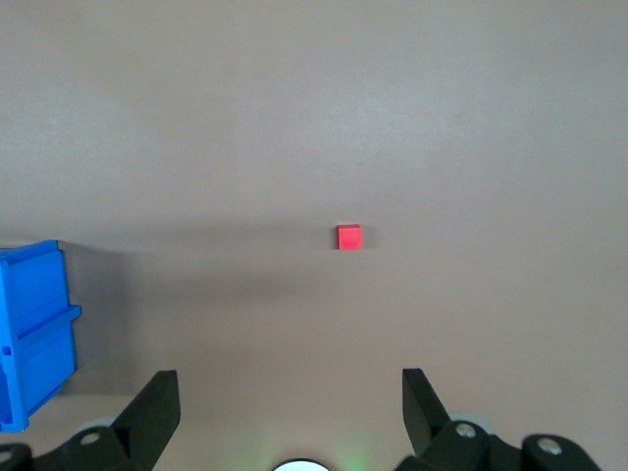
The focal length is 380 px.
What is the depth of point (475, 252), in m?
0.629
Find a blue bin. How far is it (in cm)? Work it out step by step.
Pixel: (37, 314)
Edge pixels: (40, 242), (40, 407)
Size in pixels = 407 − 242 = 165 px
Real size ≈ 25.4 cm
Distance = focal length × real size ÷ size in pixels = 380 × 25.4 ÷ 165 = 58.5 cm
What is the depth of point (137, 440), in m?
0.116
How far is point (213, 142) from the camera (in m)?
0.601
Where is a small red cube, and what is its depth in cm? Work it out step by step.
Pixel: (349, 233)
Edge pixels: (349, 225), (349, 249)
Size in pixels = 249 − 225 = 24 px
Real size ≈ 3.8 cm
Distance = focal length × real size ÷ size in pixels = 380 × 3.8 ÷ 24 = 60.2 cm
